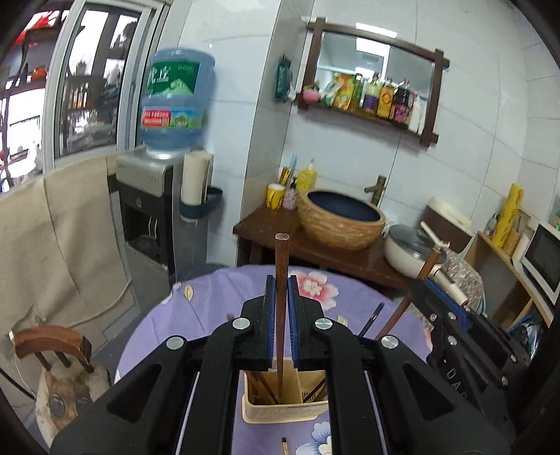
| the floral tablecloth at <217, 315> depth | 0.448 m |
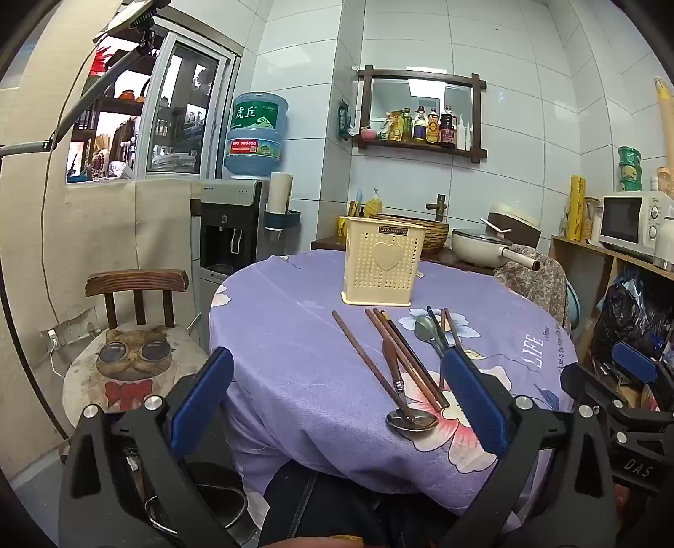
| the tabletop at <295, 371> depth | 0.269 m |
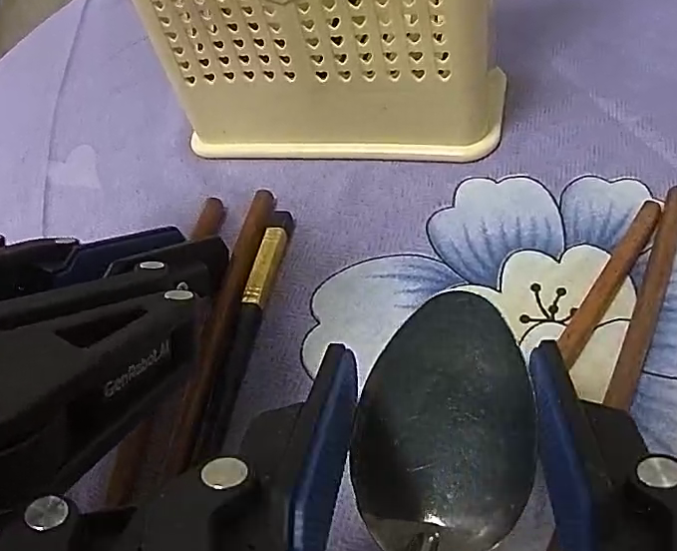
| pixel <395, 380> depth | 0.116 m |
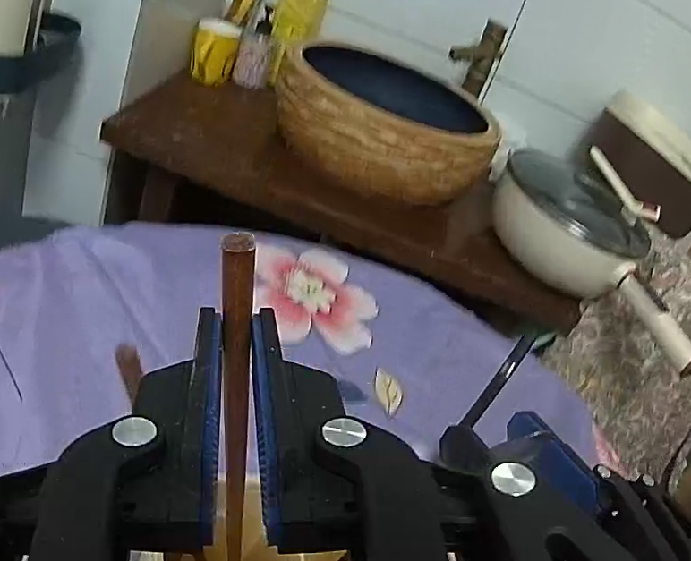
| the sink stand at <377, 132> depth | 0.726 m |
